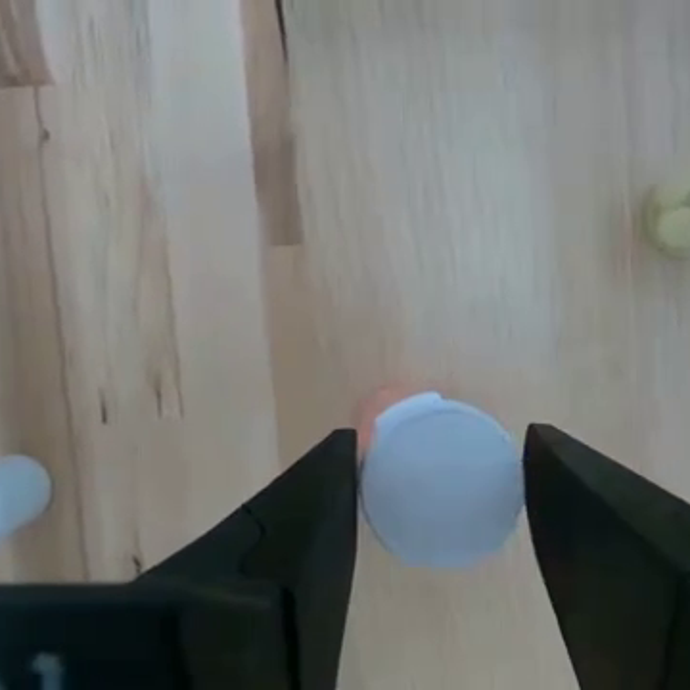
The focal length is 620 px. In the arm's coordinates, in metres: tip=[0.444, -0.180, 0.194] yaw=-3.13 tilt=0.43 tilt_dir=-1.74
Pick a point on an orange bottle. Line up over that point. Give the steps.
Orange bottle: at (436, 478)
Going straight down, the gripper lands at: (443, 455)
Error right in the picture ≈ -0.003 m
Error up in the picture ≈ -0.002 m
Picture right, in the arm's axes = (cos(yaw), sin(yaw)) = (cos(-3.13), sin(-3.13)) = (-1.000, -0.012)
Picture up, in the arm's axes = (-sin(yaw), cos(yaw)) = (0.012, -1.000)
Move = error right * picture right + error up * picture up = -0.003 * (-1.000, -0.012) + (-0.002) * (0.012, -1.000) = (0.003, 0.002) m
New position = tip + move = (0.444, -0.180) + (0.003, 0.002) = (0.447, -0.178) m
Length of the move = sqrt(0.003^2 + 0.002^2) = 0.004 m
Lined up before moving (within 0.02 m)? 0.004 < 0.02, so yes
